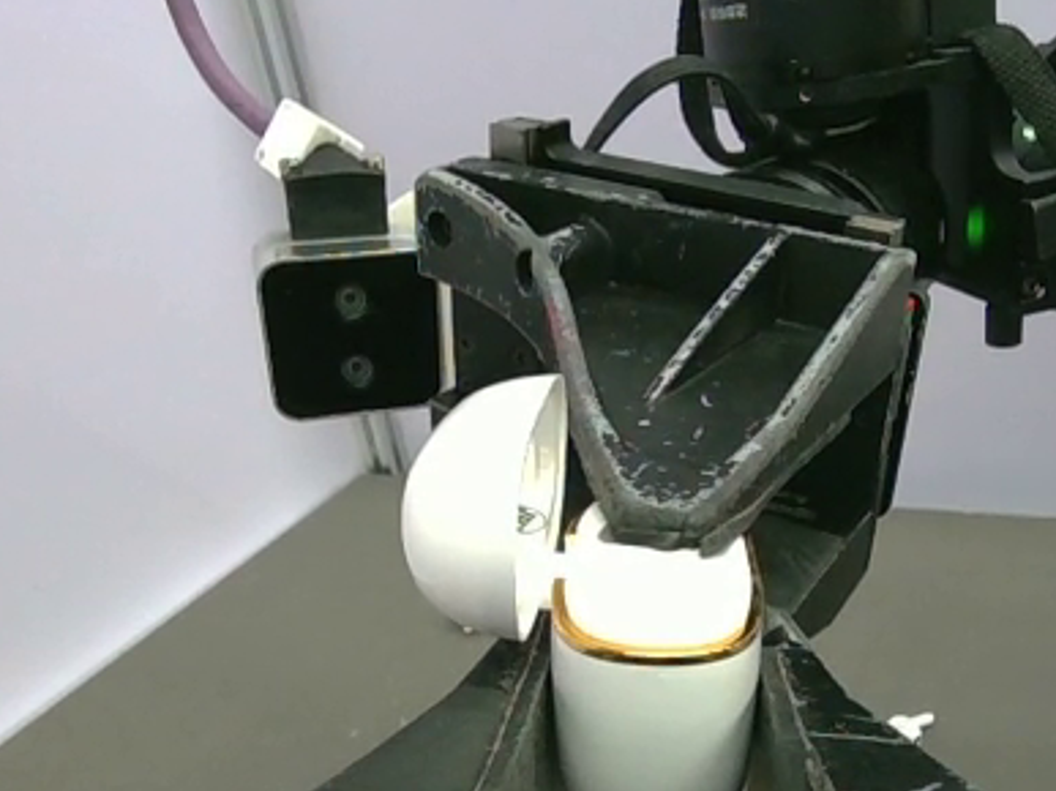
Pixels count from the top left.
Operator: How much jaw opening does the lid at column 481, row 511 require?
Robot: 2.1 centimetres
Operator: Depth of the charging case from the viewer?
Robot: I'd estimate 11.7 centimetres.
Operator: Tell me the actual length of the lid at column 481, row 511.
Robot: Around 3.5 centimetres, longest side.
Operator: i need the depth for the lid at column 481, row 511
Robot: About 13.7 centimetres from the camera.
